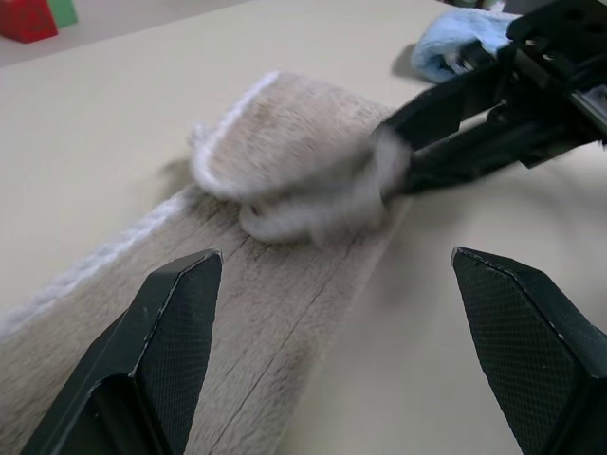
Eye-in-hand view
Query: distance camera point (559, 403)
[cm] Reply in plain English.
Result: Judging by eye, point (559, 403) is 6.2 centimetres from the camera.
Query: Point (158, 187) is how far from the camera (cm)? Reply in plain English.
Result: The range from the camera to point (158, 187) is 20.9 centimetres.
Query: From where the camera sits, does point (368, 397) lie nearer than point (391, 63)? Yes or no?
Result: Yes
